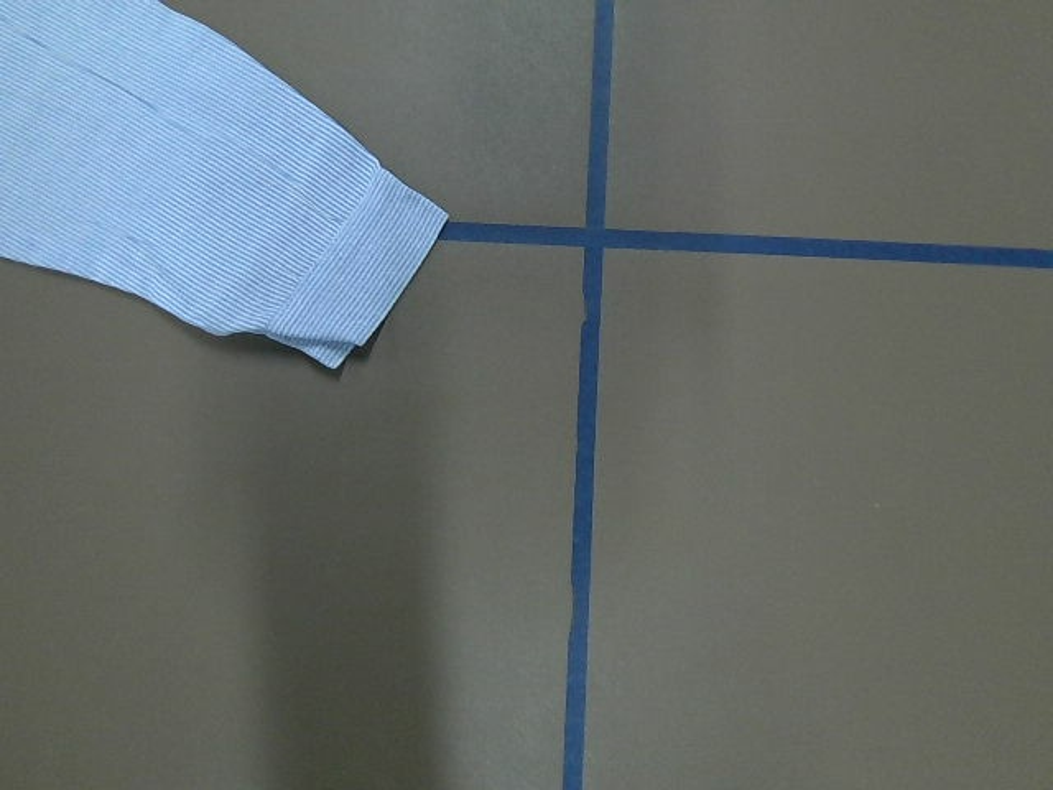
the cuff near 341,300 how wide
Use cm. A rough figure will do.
Best guess: 4 cm.
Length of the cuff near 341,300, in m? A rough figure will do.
I make the cuff near 341,300 about 0.10 m.
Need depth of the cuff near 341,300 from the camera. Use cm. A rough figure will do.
Somewhere near 39 cm.
